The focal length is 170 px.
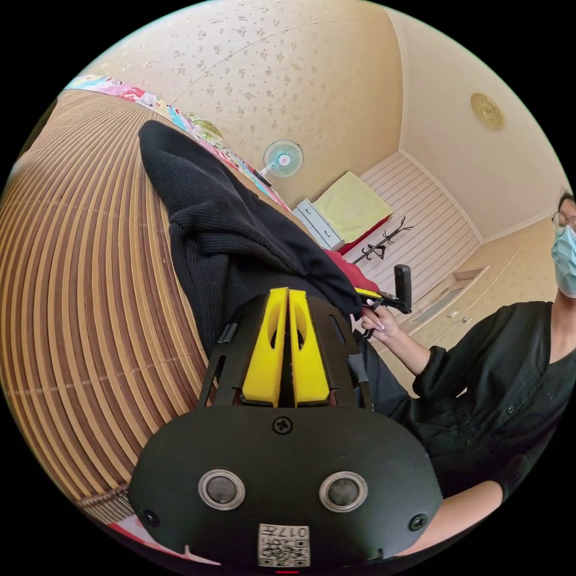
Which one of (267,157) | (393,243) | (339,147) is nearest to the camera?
(267,157)

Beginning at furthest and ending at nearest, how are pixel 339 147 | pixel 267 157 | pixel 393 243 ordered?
pixel 393 243
pixel 339 147
pixel 267 157

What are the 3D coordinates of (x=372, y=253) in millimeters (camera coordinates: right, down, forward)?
(1629, -816, 3123)

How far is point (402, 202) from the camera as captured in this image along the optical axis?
9.282ft

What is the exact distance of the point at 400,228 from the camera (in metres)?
2.772

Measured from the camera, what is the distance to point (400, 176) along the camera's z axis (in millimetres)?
2766

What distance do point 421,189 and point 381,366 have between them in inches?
163.64

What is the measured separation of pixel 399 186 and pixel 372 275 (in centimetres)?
214.1

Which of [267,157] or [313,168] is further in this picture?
[313,168]

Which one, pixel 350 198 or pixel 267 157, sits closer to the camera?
pixel 267 157

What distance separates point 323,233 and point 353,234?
565mm

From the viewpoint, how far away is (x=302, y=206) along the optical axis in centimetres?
303.9

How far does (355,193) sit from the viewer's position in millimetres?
2820

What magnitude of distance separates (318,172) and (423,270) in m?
2.793

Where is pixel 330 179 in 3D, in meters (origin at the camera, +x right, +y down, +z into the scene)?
(0.770, -2.271, 2.846)

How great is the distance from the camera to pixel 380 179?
9.675ft

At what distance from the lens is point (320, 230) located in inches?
116.75

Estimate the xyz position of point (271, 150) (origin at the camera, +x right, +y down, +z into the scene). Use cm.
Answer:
(-22.6, -163.7, 150.8)

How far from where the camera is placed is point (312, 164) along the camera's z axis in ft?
7.638

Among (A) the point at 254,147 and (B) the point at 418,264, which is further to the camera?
(B) the point at 418,264

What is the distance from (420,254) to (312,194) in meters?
2.517

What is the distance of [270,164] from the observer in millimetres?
1652

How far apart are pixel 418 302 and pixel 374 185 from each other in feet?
8.713
